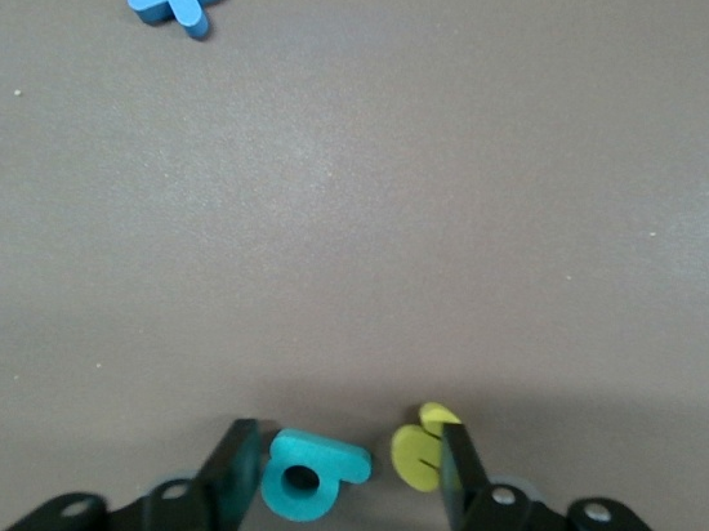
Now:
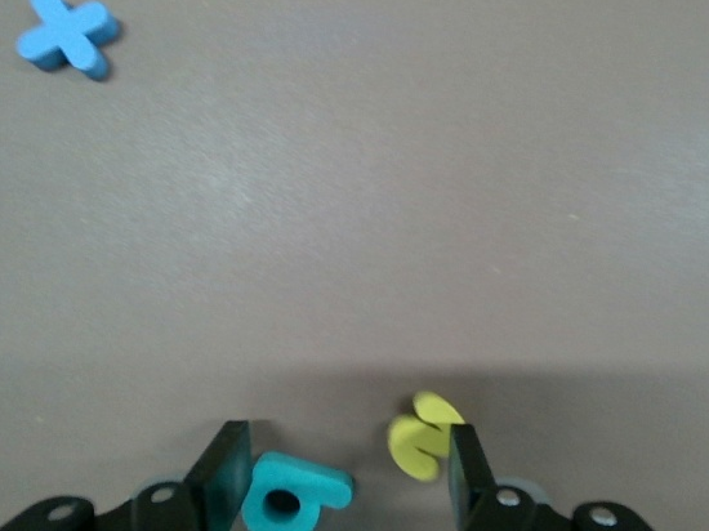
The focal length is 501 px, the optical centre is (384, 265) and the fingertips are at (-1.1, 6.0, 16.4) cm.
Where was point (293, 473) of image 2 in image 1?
[311, 449]
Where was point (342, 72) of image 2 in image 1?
[439, 61]
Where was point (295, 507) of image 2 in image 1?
[314, 483]
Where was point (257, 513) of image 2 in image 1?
[276, 489]
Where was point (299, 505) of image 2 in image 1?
[318, 481]
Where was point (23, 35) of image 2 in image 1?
out of view
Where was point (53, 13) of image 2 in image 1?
out of view
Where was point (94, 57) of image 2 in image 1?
[198, 15]
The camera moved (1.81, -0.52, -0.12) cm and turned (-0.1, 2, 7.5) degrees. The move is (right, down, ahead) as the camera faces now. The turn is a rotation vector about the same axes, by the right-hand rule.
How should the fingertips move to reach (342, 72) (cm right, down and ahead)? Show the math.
Match in image 1: (439, 61)
Lens distortion: small
Corrected for the turn = (439, 61) rotated by (0.1, -2, -7.5) degrees = (394, 56)
Disparity in x = 394 − 342 = 52 px
Pixels from centre = 394 − 384 = 10 px
Depth = (focal length × move right − pixels from centre × move ahead) / disparity = (501 × 1.81 − 10 × (-0.12)) / 52 = (906.81 − (-1.2)) / 52 = 908.01 / 52 = 17.5 cm
Right of the camera = (x − centre x) × depth / focal length = (342 − 384) × 17.5 / 501 = -1.5 cm
Down from the camera = (y − centre y) × depth / focal length = (72 − 265) × 17.5 / 501 = -6.7 cm
Offset = (right, down, depth) − fingertips = (-1.5, -6.7, 17.5) − (-1.1, 6.0, 16.4) = (-0.4, -12.7, 1.1) cm
Between the fingers? no
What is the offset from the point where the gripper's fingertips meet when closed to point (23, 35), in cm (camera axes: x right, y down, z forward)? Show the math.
Match in image 1: out of view, so can't triangulate
Depth by eye ≈ 15.9 cm
Right of the camera ≈ -11.6 cm
Down from the camera ≈ -7.4 cm
Offset = (right, down, depth) − fingertips = (-11.6, -7.4, 15.9) − (-1.1, 6.0, 16.4) = (-10.5, -13.4, -0.5) cm
Between the fingers? no
